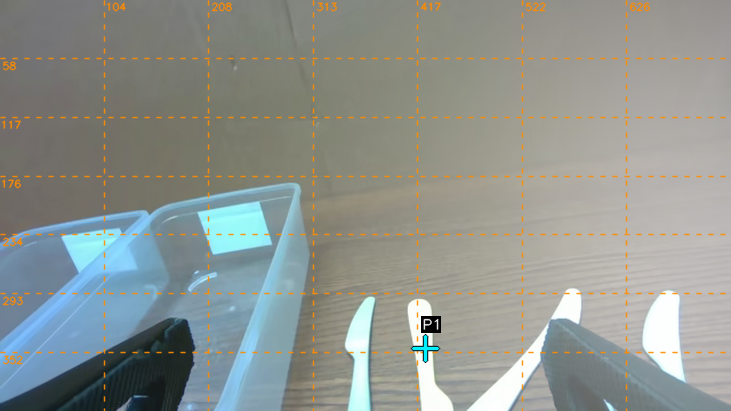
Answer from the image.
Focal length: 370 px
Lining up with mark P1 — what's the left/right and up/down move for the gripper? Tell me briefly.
Approximately 53 millimetres right and 174 millimetres down.

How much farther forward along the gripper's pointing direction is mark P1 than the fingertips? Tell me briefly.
Looks like 167 millimetres.

